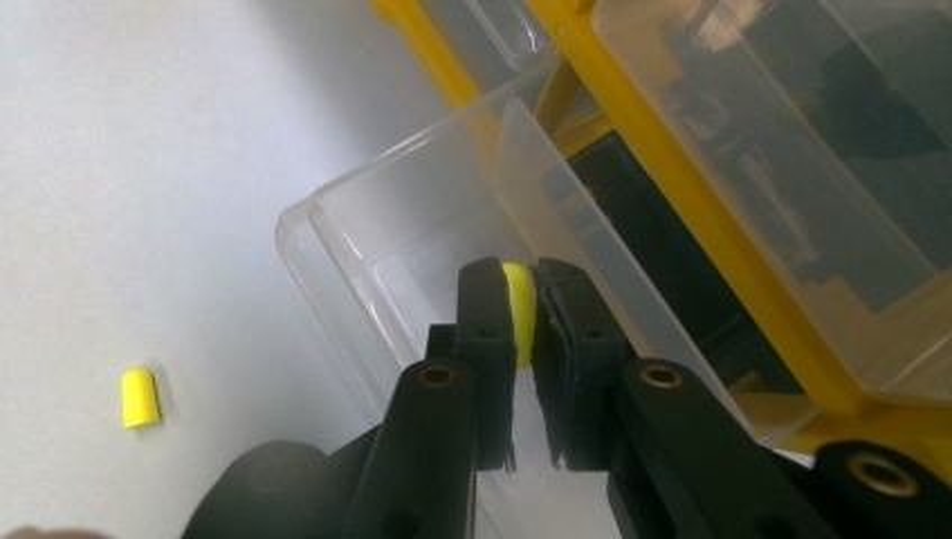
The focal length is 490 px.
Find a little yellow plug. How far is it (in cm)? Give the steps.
Pixel: (140, 403)
Edges: (133, 370), (143, 425)
Apparent size = sqrt((143 - 133)**2 + (425 - 370)**2) = 56 px
Real size ~ 2.4 cm
Depth = focal length * real size / apparent size = 490 * 2.4 / 56 = 21.0 cm
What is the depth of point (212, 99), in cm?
24.2
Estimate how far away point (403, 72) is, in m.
0.252
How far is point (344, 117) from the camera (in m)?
0.244
